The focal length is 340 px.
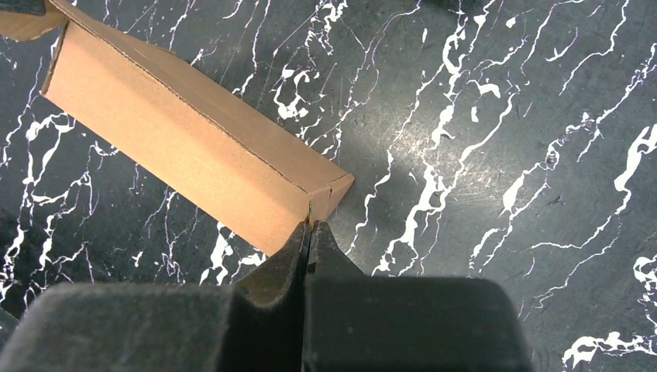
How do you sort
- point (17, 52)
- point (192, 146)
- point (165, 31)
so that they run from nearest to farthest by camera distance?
point (192, 146)
point (165, 31)
point (17, 52)

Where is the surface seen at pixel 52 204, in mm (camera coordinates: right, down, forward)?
(-268, 15, 321)

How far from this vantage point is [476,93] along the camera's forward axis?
24.4 cm

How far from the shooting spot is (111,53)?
0.610 ft

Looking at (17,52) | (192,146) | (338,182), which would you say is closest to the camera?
(192,146)

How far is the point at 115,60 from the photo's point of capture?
0.610ft

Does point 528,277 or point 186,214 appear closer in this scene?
point 528,277

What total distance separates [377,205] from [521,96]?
5.11 inches

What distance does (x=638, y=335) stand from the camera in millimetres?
236

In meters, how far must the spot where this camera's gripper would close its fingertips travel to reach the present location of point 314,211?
0.04

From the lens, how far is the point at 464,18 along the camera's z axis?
0.24 metres

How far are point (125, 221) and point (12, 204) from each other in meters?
0.13

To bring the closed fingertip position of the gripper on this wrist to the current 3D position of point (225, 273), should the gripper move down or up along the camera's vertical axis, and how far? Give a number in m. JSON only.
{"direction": "down", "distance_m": 0.055}

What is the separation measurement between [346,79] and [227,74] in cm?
10.0

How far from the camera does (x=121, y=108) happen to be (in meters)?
0.19

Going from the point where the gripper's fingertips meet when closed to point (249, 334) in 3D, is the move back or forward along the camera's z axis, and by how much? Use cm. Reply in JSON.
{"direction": "back", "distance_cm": 10.8}

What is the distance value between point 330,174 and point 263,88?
3.90 inches

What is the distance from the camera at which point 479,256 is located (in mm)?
252

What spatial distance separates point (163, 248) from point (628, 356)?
376 millimetres

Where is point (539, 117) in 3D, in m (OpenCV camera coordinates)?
(0.150, -0.051, 0.238)

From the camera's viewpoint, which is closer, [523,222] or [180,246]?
[523,222]

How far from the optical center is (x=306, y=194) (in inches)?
6.89

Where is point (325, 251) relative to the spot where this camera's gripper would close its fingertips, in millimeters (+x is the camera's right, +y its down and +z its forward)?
(7, 1, -46)

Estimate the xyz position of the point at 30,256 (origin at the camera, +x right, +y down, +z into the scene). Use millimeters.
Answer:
(-298, 67, 331)

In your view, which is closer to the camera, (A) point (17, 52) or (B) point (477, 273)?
(B) point (477, 273)

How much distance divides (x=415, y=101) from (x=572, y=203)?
134mm

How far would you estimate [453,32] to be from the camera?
0.800ft
